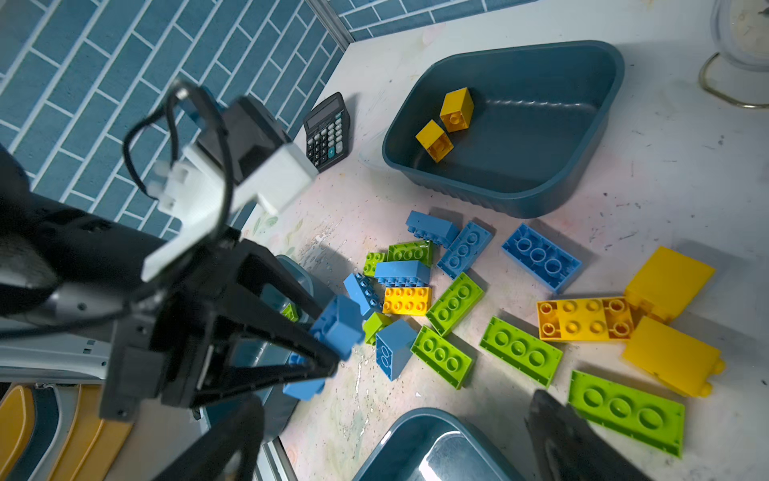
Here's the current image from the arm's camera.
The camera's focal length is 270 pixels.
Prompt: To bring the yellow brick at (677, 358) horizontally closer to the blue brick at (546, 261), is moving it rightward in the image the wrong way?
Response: Yes.

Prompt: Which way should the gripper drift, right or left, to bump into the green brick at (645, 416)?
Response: Right.

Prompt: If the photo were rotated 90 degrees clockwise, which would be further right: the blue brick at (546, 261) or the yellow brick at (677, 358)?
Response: The blue brick.

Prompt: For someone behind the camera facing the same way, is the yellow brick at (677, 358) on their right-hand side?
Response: Yes.

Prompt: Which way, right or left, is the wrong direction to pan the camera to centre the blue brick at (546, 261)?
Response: Left.

